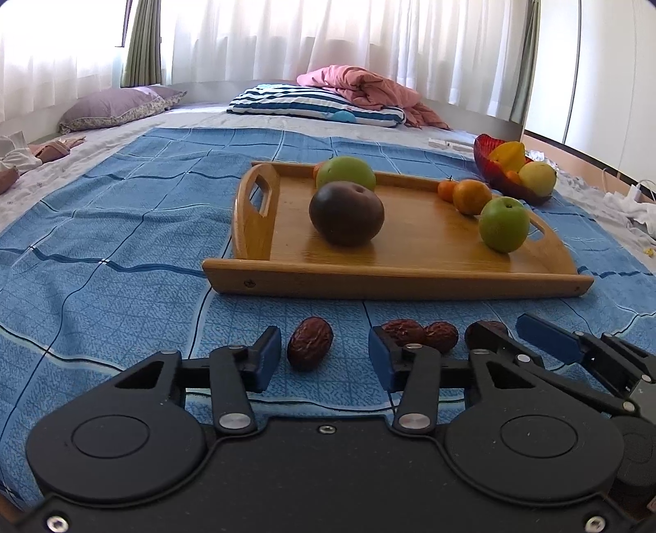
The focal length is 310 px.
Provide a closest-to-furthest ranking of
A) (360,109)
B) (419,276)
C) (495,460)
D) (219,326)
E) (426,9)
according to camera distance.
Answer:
(495,460)
(219,326)
(419,276)
(360,109)
(426,9)

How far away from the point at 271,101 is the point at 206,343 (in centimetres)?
112.5

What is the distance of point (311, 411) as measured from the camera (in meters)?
0.132

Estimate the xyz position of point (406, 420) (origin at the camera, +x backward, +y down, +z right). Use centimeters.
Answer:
(-6.1, 3.7, 1.8)

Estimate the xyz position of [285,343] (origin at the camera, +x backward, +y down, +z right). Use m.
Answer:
(-0.170, 0.049, -0.024)

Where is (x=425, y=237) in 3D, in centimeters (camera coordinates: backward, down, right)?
(-30.2, -2.1, 10.1)

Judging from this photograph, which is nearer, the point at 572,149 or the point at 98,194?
the point at 98,194

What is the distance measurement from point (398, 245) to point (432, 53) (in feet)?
5.605

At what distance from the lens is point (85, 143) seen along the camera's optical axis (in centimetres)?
63.8

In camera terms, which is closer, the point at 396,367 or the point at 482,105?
the point at 396,367

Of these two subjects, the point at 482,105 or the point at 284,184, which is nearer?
the point at 284,184

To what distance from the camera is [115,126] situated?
0.892 meters

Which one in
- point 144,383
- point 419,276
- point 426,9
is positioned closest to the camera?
point 144,383

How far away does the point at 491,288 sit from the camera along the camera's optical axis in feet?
0.727

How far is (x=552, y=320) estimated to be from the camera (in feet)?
0.697

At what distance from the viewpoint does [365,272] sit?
0.202 meters

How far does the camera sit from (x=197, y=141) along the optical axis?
565 millimetres

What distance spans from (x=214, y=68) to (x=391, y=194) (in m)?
1.564

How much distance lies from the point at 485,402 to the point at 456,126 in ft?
6.386

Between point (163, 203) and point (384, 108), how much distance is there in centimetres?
104.0

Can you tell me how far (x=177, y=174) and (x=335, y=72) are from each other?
39.15 inches

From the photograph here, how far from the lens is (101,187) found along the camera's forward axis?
0.343 meters

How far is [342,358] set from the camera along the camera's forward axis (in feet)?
0.547
